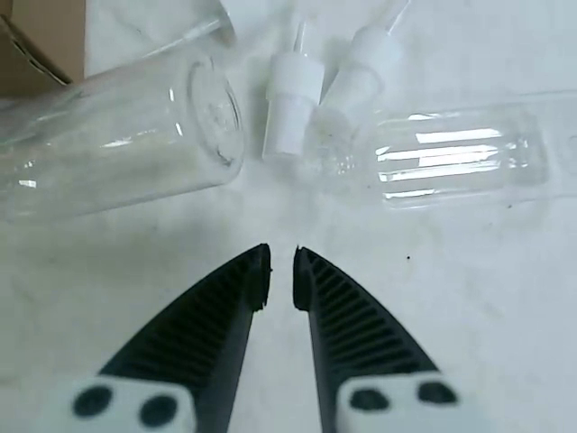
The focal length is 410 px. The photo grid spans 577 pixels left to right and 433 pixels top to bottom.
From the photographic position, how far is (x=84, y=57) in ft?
0.59

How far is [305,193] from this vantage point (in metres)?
0.18

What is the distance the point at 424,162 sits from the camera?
0.620 ft

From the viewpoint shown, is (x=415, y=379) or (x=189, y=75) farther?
(x=189, y=75)

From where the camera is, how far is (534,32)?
204 millimetres

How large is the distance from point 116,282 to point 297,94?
0.356 feet

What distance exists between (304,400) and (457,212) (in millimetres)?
107

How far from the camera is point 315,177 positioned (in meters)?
0.18

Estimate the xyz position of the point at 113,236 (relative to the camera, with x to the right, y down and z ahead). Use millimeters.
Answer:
(-77, 8, 172)

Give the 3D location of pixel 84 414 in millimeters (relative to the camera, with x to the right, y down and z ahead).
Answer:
(-38, 36, 73)

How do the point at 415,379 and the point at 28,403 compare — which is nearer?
the point at 415,379

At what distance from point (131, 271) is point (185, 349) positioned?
0.09 meters

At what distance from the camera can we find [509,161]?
19.2 centimetres

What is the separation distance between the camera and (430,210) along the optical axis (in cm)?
18.6

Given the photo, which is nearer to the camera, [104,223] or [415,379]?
[415,379]

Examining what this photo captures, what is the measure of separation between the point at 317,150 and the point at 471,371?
11.7cm

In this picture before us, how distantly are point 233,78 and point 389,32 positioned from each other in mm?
77

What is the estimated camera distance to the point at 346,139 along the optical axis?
18.3 cm

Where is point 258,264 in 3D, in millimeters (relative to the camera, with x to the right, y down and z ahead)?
(-12, 15, 130)

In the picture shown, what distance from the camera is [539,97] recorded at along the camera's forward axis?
0.20 meters

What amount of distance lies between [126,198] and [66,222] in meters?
0.03
